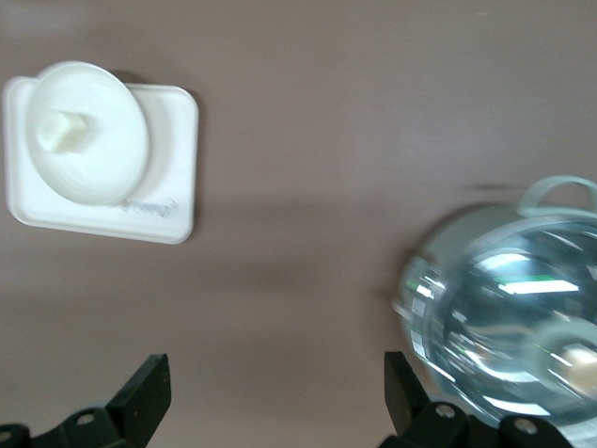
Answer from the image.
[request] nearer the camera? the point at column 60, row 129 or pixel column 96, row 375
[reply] the point at column 60, row 129
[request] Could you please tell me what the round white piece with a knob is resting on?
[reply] A white rounded-square base
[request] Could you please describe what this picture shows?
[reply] A robot's dark gripper fingers are above a brownish surface that holds a white rounded-square item with a round white piece on it and, to the right, a rounded pale container with a shiny clear top and a looped handle.
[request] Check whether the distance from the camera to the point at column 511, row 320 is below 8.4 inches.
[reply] no
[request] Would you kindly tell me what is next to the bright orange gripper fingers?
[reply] The gripper fingers are black, not orange.
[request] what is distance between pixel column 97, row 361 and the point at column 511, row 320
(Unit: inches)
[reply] 24.6 inches
